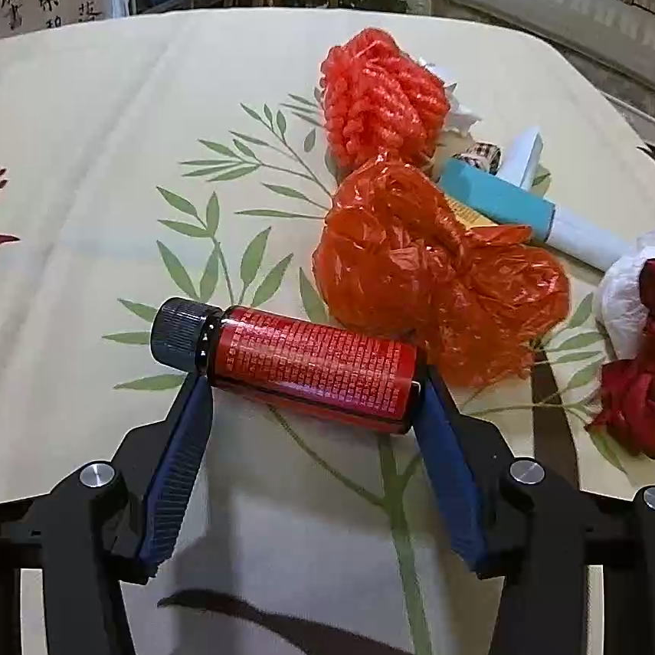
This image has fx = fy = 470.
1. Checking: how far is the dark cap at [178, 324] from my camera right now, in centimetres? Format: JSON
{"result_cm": 12.0}
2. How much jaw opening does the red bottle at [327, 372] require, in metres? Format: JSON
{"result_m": 0.022}
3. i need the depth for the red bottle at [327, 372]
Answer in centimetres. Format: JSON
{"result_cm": 11.1}
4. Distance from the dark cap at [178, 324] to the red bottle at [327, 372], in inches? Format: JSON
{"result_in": 1.6}
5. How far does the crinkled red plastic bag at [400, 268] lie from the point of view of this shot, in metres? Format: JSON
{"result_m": 0.127}
